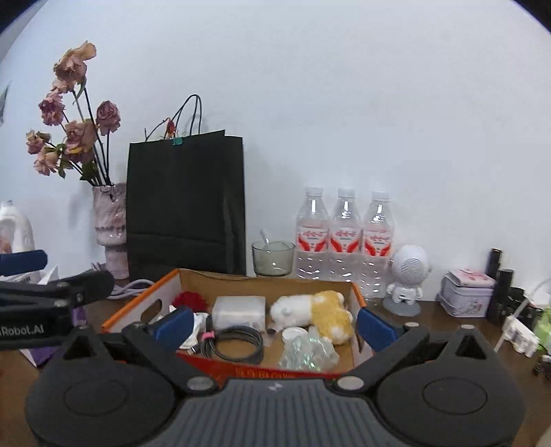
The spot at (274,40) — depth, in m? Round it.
About 0.42 m
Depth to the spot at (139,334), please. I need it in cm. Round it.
About 8 cm
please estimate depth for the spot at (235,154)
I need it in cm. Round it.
About 45 cm
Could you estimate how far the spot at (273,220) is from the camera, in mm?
About 529 mm
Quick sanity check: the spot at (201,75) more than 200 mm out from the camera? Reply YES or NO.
YES
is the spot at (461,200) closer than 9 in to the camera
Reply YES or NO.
NO
